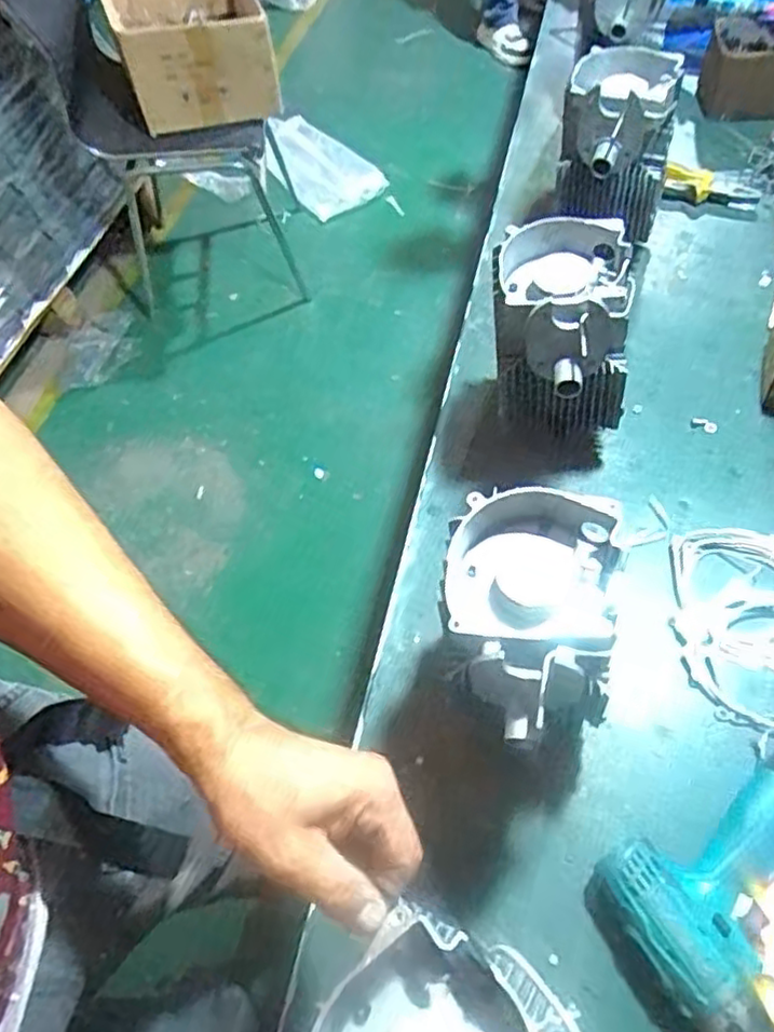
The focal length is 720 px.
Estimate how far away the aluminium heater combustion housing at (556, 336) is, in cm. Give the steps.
Edge pixels: (561, 215), (561, 432)
Real span ≈ 20.9 cm
Span in the image = 432 - 215 = 217 px
Depth = focal length · real span / span in the image = 720 · 20.9 / 217 = 69.3 cm
